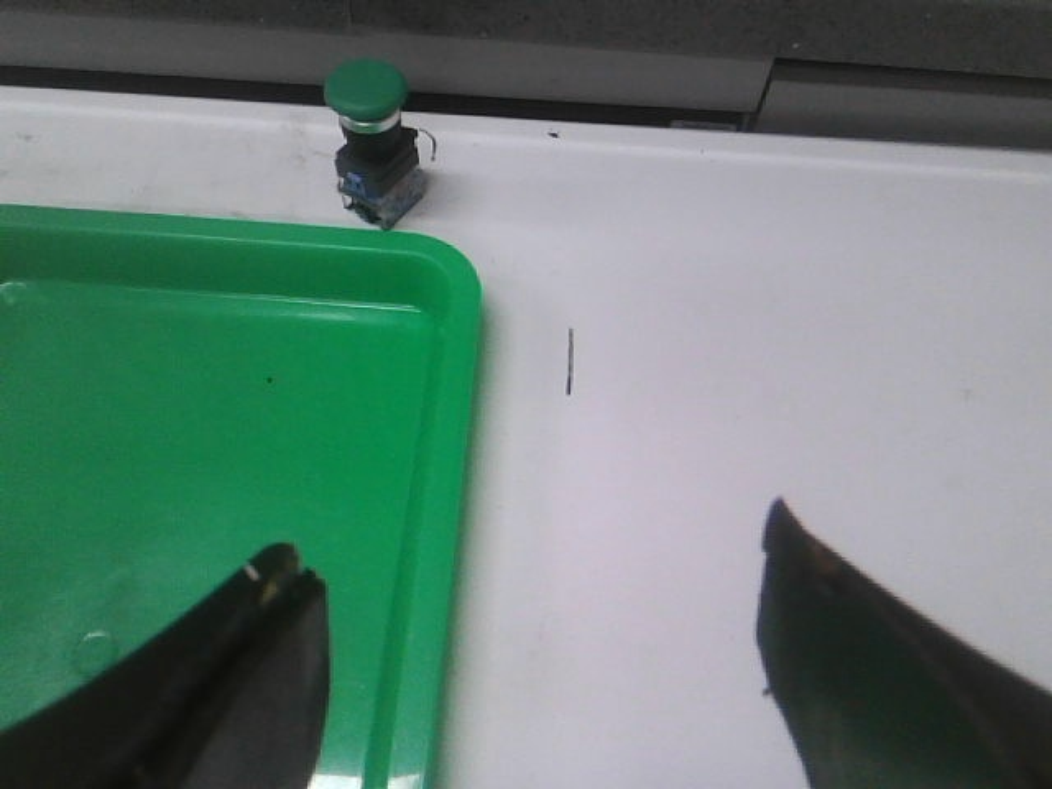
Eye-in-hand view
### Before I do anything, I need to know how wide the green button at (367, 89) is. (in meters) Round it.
0.04

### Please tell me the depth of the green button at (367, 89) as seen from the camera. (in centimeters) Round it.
37

